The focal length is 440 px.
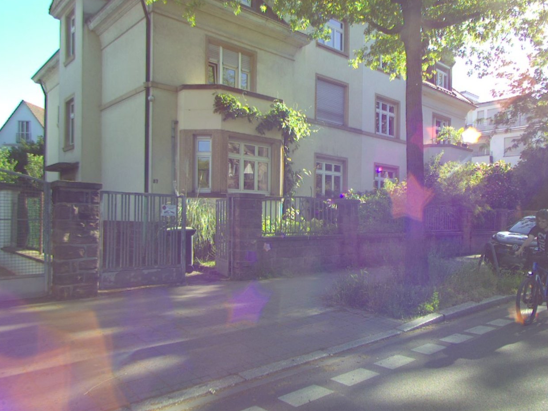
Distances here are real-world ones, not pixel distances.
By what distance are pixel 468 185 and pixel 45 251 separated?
19.0m

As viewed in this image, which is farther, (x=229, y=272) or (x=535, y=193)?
(x=535, y=193)

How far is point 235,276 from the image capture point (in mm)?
9216

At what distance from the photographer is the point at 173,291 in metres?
7.71

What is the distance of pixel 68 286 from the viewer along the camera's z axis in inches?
279

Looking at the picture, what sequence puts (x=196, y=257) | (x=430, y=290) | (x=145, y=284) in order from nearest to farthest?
(x=430, y=290) < (x=145, y=284) < (x=196, y=257)

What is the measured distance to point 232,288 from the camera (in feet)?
26.5

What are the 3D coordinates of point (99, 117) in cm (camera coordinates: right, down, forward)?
(-640, -311, 1664)

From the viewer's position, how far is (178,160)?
45.4ft

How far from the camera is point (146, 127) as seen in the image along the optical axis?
44.1 feet

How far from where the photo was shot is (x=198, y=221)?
12.3 meters

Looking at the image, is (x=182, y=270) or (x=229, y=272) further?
(x=229, y=272)

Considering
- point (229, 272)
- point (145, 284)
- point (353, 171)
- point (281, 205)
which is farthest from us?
point (353, 171)

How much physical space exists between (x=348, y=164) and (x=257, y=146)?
16.3 feet

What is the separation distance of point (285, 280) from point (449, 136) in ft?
64.4

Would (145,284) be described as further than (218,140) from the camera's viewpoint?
No

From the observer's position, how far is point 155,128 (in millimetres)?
13477

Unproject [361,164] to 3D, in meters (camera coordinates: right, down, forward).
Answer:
(3.99, -1.79, 19.76)

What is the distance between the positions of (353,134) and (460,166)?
18.8ft

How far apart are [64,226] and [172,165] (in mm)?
6800

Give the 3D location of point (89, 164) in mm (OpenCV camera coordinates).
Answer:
(-6717, -1441, 16437)

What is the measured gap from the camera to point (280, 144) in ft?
49.1

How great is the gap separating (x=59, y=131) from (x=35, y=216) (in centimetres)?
1291
